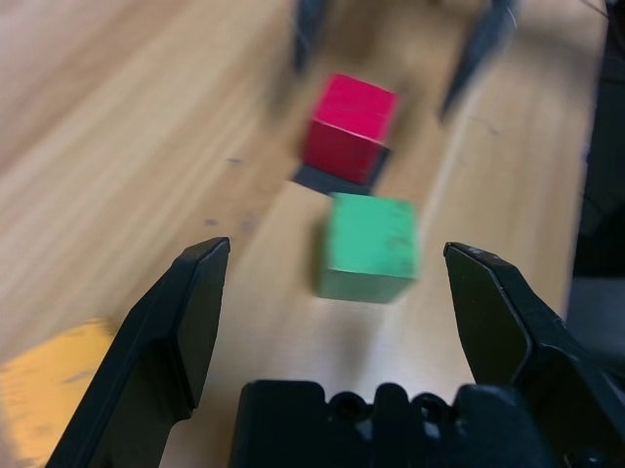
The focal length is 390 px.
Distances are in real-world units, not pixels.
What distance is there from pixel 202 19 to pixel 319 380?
26.5cm

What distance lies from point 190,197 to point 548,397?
187 mm

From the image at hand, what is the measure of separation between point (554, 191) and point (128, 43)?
301 millimetres

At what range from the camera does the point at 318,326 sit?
7.45 inches

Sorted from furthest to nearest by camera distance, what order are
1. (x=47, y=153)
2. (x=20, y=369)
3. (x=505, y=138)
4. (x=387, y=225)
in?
(x=505, y=138) > (x=47, y=153) > (x=387, y=225) > (x=20, y=369)

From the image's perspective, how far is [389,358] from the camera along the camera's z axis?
7.31 inches

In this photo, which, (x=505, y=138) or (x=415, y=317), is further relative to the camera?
(x=505, y=138)

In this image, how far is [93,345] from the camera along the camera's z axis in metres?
0.14

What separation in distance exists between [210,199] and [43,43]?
0.17 m

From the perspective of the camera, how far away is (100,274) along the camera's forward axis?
0.19m

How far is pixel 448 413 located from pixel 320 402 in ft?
0.07

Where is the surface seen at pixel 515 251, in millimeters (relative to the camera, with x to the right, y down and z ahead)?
(117, 8, 222)

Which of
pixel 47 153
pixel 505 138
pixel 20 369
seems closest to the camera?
pixel 20 369

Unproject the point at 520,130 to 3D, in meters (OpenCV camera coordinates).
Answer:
(0.145, -0.075, 0.268)

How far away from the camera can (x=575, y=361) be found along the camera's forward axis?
72 mm

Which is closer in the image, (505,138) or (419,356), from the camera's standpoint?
(419,356)

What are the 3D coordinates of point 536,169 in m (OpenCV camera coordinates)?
(0.148, -0.045, 0.253)

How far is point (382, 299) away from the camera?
0.19 metres

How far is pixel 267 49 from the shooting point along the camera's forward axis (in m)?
0.28

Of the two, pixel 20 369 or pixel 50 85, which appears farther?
pixel 50 85

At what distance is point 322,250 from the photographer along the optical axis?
0.21m

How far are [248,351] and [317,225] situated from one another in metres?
0.08

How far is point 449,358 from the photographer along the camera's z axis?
18.9 centimetres
